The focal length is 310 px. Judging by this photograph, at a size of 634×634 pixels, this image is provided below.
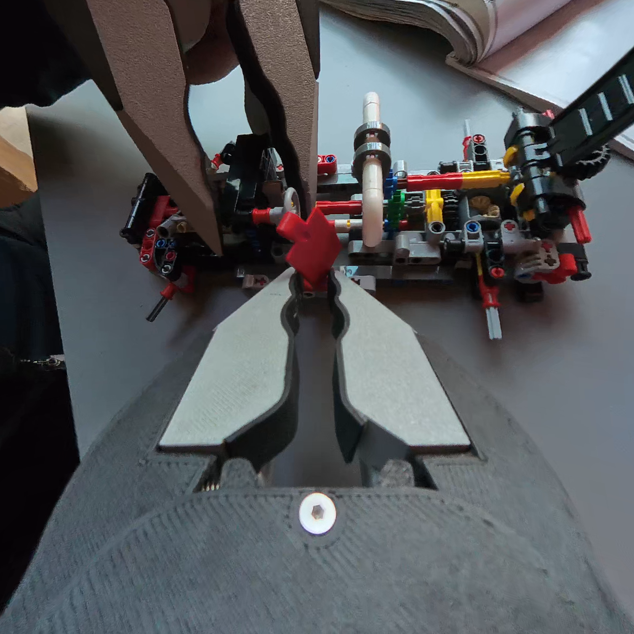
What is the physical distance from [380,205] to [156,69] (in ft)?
0.307

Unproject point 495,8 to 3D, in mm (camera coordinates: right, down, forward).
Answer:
(110, -191, 181)

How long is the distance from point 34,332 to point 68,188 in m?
0.114

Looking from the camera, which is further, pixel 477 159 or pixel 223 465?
pixel 477 159

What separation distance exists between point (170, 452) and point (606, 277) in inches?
7.98

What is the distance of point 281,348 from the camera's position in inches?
3.55

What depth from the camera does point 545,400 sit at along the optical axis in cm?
14.0

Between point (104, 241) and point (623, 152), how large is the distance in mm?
330

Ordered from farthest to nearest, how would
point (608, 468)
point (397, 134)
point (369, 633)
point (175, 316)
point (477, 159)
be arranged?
point (397, 134) → point (175, 316) → point (477, 159) → point (608, 468) → point (369, 633)

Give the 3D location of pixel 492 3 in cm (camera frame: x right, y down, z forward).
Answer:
(10.8, -19.3, 18.0)

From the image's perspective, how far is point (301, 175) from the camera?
0.138 meters

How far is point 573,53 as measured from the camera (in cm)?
19.9

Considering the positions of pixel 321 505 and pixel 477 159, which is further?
pixel 477 159

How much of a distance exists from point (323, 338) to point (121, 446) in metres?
0.110

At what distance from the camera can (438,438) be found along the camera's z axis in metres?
0.067

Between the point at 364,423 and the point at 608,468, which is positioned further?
the point at 608,468

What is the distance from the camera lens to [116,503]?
0.056 meters

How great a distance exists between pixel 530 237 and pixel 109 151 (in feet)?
0.986

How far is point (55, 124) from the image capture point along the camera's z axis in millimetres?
264

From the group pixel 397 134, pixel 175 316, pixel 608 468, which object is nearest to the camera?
pixel 608 468

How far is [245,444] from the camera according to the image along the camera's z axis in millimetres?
67

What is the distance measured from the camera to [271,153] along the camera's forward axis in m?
0.158

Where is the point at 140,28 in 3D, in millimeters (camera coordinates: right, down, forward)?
(-60, -98, 100)
